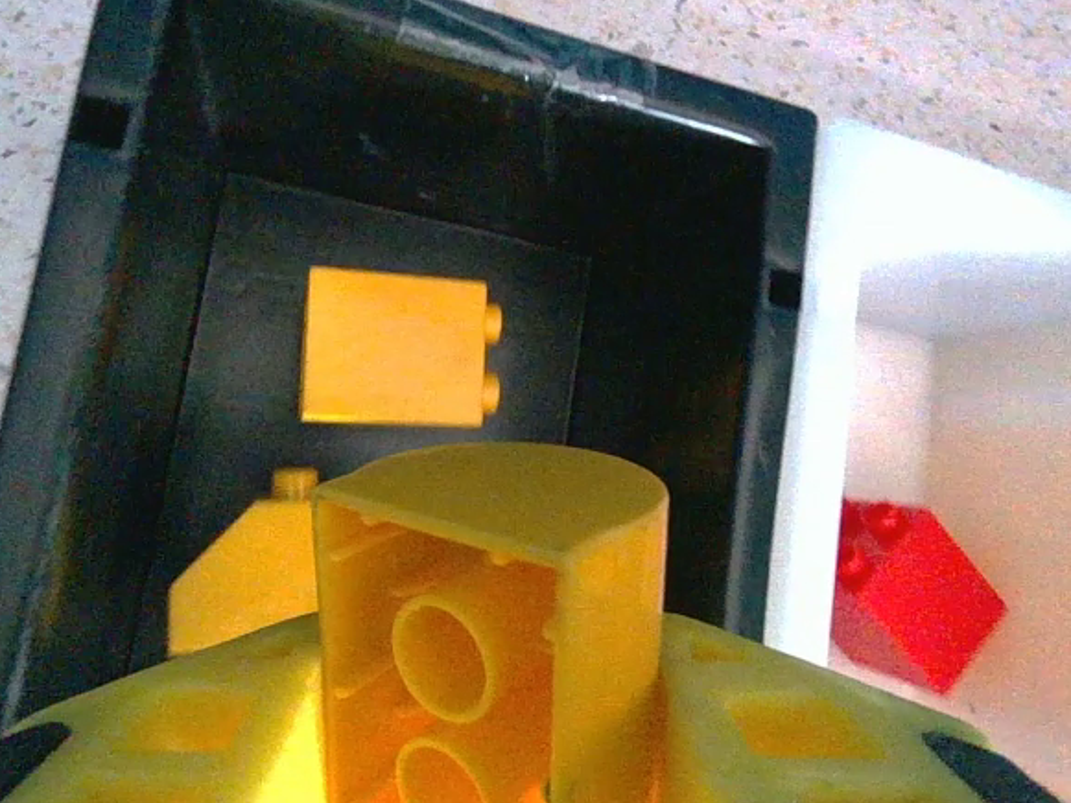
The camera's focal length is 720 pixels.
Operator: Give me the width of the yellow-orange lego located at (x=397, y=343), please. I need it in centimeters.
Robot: ~3.8 cm.
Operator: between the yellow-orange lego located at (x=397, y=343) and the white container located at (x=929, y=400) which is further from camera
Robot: The white container.
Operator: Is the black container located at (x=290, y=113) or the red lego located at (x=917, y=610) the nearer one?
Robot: The black container.
